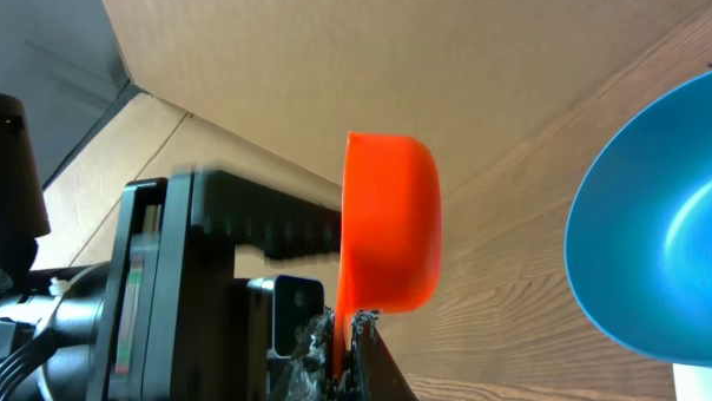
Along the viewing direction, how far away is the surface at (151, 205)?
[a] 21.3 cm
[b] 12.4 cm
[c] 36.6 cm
b

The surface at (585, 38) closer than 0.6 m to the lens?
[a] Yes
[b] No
a

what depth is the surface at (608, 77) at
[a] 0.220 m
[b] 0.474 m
b

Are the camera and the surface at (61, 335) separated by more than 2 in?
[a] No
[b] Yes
b

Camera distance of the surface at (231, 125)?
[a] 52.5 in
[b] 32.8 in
b

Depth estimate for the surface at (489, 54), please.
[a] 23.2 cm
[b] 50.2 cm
b

